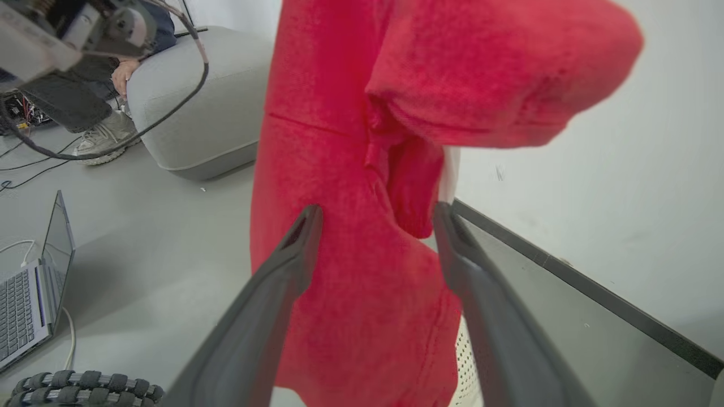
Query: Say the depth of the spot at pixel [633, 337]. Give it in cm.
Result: 50.7 centimeters
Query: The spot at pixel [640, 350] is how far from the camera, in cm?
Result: 50.3 centimeters
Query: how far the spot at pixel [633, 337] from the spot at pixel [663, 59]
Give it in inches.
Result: 19.2 inches
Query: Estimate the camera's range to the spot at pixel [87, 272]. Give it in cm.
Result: 65.8 centimeters
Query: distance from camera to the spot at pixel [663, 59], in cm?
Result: 33.6 centimeters
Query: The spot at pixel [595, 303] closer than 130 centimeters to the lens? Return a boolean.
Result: True
